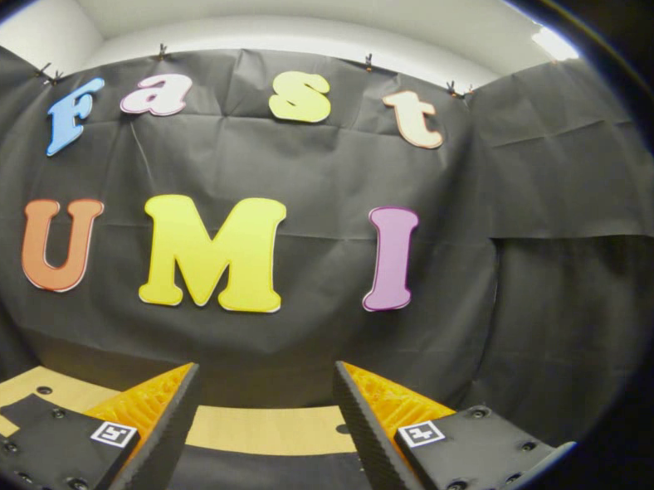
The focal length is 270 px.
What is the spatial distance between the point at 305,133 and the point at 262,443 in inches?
35.90

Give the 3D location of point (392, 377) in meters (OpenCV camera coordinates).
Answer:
(0.221, 0.446, 0.707)

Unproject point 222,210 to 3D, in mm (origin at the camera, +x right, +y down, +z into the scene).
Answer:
(-246, -98, 599)

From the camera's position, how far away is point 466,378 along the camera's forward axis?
0.765 m

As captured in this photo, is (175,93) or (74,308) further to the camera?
(175,93)

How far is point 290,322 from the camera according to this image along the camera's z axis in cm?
60.8

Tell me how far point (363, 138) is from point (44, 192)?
0.936 metres

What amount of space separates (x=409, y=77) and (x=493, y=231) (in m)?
0.785

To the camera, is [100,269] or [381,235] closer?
[100,269]

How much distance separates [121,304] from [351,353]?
24.18 inches

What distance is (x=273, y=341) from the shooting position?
1.936 feet

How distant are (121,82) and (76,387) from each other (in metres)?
1.071

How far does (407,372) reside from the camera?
72.2cm

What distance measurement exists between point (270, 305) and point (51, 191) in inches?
27.05

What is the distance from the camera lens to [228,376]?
558mm

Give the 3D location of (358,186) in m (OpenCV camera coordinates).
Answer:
(0.093, -0.181, 0.723)

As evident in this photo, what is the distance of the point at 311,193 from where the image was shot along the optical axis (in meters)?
0.670

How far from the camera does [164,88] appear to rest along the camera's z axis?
22.51 inches

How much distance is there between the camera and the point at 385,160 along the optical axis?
2.515 ft

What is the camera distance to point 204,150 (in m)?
0.602
